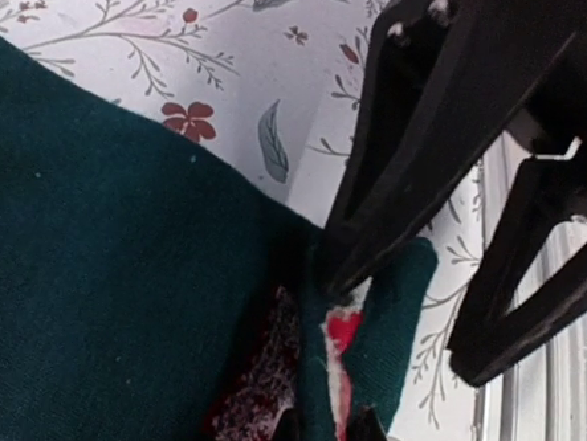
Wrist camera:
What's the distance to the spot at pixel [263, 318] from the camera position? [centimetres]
It's roughly 10.9 centimetres from the lens.

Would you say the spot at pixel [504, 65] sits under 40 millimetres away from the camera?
no

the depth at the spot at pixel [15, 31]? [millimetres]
Approximately 111 millimetres.

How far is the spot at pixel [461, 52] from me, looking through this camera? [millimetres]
About 69 millimetres.

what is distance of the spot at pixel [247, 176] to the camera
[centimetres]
It's about 13.1 centimetres away.

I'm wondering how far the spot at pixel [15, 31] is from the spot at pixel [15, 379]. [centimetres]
The distance is about 9.9 centimetres.

